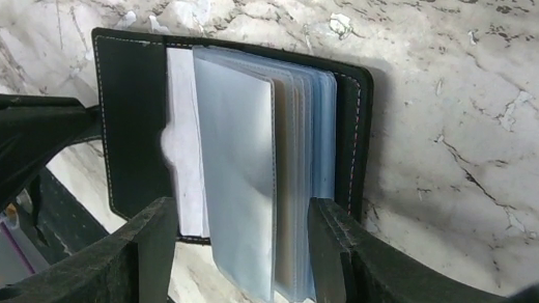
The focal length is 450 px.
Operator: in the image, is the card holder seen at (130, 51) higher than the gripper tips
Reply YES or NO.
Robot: YES
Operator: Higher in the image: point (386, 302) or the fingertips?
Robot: the fingertips
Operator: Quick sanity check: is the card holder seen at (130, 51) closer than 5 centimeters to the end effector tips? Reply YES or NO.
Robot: NO
